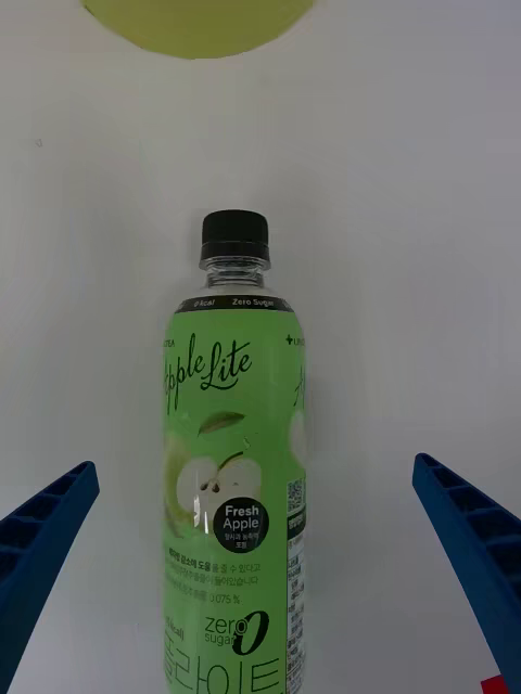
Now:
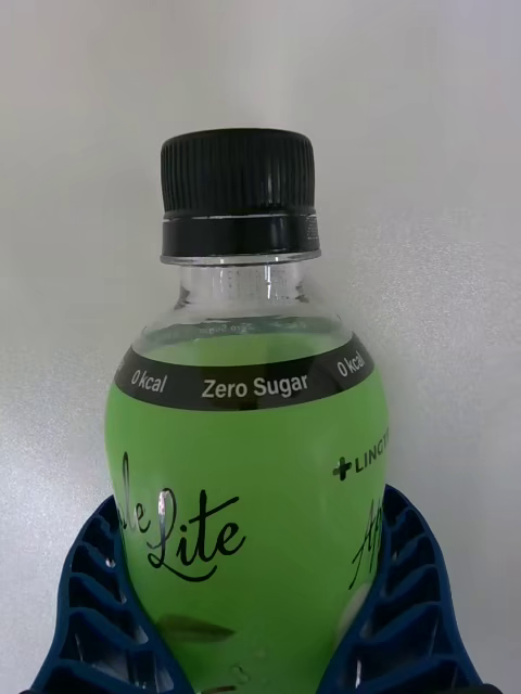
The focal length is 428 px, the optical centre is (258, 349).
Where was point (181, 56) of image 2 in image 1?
[196, 183]
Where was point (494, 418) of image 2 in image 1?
[363, 383]
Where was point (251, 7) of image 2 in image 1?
[233, 166]
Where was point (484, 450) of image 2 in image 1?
[359, 404]
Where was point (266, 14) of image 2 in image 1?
[240, 170]
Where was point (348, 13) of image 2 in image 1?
[279, 174]
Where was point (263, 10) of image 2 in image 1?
[238, 168]
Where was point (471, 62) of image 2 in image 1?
[336, 200]
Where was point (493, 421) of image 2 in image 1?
[362, 385]
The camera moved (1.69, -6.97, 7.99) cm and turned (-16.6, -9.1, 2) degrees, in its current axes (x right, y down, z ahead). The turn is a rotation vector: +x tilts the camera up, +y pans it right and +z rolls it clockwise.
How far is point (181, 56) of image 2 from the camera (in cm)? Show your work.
Same point in image 1: (196, 183)
Lens distortion: small
Without the rotation = (196, 183) rotated by (16.6, 9.1, -2) degrees = (251, 22)
Parallax in x = 251 - 181 = 70 px
Pixels from centre = 251 - 258 = -7 px
Depth = (focal length * move right - pixels from centre * move ahead) / parallax = (428 * 1.69 - (-7) * 7.99) / 70 = (723.32 - (-55.93)) / 70 = 779.25 / 70 = 11.1 cm
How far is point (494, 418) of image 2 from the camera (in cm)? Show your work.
Same point in image 1: (363, 383)
Lens distortion: small
Without the rotation = (363, 383) rotated by (16.6, 9.1, -2) degrees = (441, 250)
Parallax in y = 250 - 418 = -168 px
Pixels from centre = 250 - 349 = -99 px
Depth = (focal length * move down - pixels from centre * move ahead) / parallax = (428 * (-6.97) - (-99) * 7.99) / (-168) = (-2983.16 - (-791.01)) / (-168) = -2192.15 / (-168) = 13.0 cm
